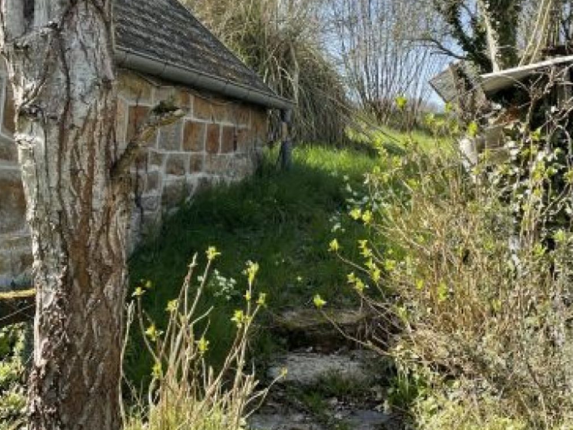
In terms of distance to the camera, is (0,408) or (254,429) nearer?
(0,408)

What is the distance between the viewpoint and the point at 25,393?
3.35 meters

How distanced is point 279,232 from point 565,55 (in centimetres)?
326

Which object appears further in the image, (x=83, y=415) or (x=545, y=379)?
(x=545, y=379)

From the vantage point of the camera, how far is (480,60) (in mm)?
13447

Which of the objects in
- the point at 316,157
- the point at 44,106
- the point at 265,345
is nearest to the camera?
the point at 44,106

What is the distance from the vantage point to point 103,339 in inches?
113

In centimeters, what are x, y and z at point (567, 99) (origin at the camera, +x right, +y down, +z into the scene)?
(183, -75, 520)

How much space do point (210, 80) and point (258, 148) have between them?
2319 mm

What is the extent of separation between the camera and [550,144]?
532 cm

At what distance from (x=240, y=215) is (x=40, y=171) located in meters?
5.34

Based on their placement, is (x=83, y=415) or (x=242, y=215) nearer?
(x=83, y=415)

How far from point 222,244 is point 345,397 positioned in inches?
88.3

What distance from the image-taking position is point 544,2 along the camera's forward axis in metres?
11.9

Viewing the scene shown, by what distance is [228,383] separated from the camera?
5.49 meters

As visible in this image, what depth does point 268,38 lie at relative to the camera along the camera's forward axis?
438 inches

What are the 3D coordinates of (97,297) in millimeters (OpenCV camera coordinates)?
(-647, 281, 2822)

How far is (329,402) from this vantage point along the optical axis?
214 inches

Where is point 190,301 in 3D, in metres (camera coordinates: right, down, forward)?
(-0.72, 0.65, 6.21)

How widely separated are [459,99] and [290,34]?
5947 mm

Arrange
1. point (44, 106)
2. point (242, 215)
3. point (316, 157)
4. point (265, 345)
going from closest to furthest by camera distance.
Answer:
1. point (44, 106)
2. point (265, 345)
3. point (242, 215)
4. point (316, 157)

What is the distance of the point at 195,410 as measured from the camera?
3622mm

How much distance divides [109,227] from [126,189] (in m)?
0.16
